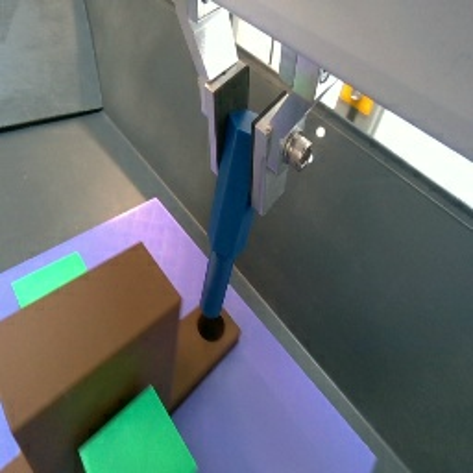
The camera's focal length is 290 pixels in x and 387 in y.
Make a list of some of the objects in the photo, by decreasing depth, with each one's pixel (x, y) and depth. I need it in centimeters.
- brown block: [196, 357]; 18.1 cm
- purple board: [257, 411]; 17.8 cm
- green block: [43, 281]; 13.5 cm
- green block: [143, 438]; 10.6 cm
- brown block: [74, 357]; 9.3 cm

